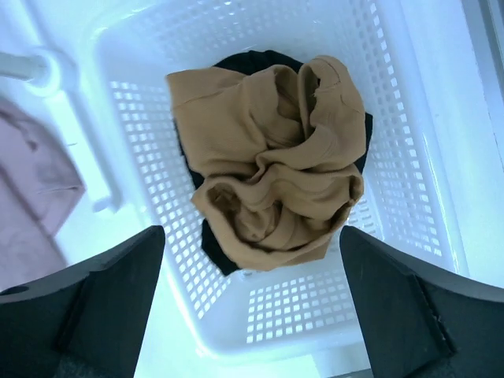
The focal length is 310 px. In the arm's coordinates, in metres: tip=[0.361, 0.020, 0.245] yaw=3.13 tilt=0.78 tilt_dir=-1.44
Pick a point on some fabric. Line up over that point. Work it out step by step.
Fabric: pixel (41, 185)
Where the gripper would land: (275, 198)
Gap right in the image ≈ -0.289 m
Gap up in the image ≈ 0.008 m
Image right, in the arm's axes = (cos(yaw), sin(yaw)) = (cos(3.13), sin(3.13)) = (-1.000, 0.012)
Image up, in the arm's axes = (-sin(yaw), cos(yaw)) = (-0.012, -1.000)
Move = gap right × image right + gap up × image up = -0.289 × (-1.000, 0.012) + 0.008 × (-0.012, -1.000) = (0.289, -0.011) m
Target = tip + move = (0.361, 0.020) + (0.289, -0.011) = (0.650, 0.009) m
Length of the move = √(0.289² + (-0.011)²) = 0.289 m
Already lined up (within 0.02 m)? 0.289 ≥ 0.02, so no
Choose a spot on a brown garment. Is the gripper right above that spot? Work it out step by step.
Brown garment: pixel (273, 137)
Where the gripper would land: (275, 198)
Gap right in the image ≈ -0.001 m
Gap up in the image ≈ 0.054 m
Image right, in the arm's axes = (cos(yaw), sin(yaw)) = (cos(3.13), sin(3.13)) = (-1.000, 0.012)
Image up, in the arm's axes = (-sin(yaw), cos(yaw)) = (-0.012, -1.000)
Move = gap right × image right + gap up × image up = -0.001 × (-1.000, 0.012) + 0.054 × (-0.012, -1.000) = (0.000, -0.054) m
Target = tip + move = (0.361, 0.020) + (0.000, -0.054) = (0.361, -0.034) m
Length of the move = √(0.000² + (-0.054)²) = 0.054 m
Lined up (within 0.02 m)? 0.054 ≥ 0.02, so no
